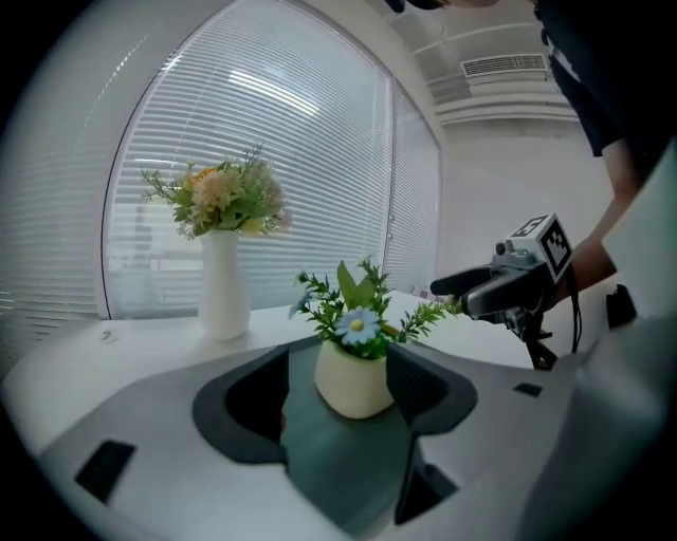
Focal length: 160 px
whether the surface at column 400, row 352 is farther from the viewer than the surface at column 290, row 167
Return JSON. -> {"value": false}
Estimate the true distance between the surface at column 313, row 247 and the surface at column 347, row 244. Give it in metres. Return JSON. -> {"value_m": 0.168}
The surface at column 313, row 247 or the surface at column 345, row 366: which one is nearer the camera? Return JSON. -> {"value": "surface at column 345, row 366"}
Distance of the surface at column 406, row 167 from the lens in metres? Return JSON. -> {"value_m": 0.911}
